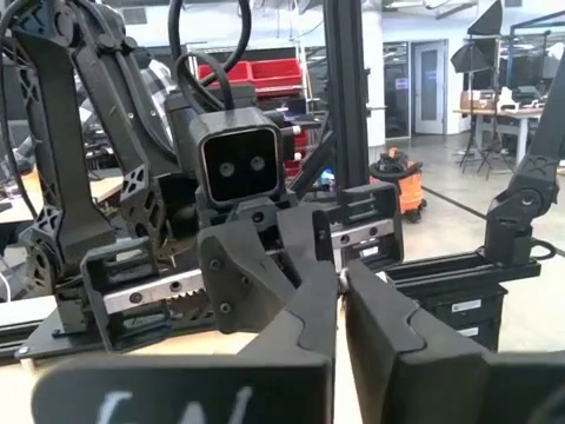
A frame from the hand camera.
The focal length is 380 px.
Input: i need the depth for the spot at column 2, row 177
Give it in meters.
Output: 1.876 meters.
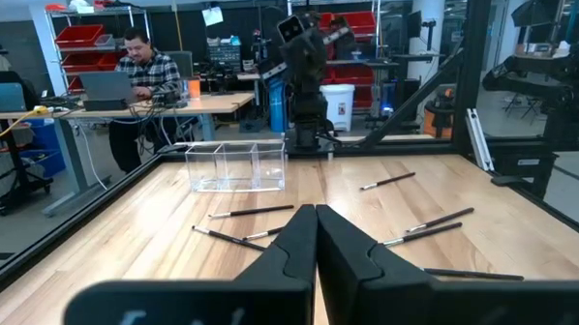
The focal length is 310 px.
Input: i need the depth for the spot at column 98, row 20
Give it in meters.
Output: 4.485 meters.
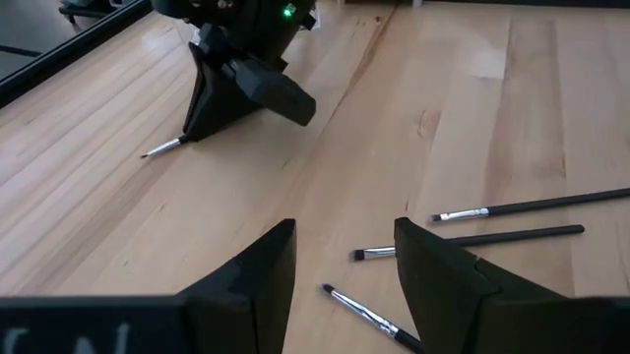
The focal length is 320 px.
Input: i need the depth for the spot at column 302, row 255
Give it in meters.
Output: 0.209 meters.
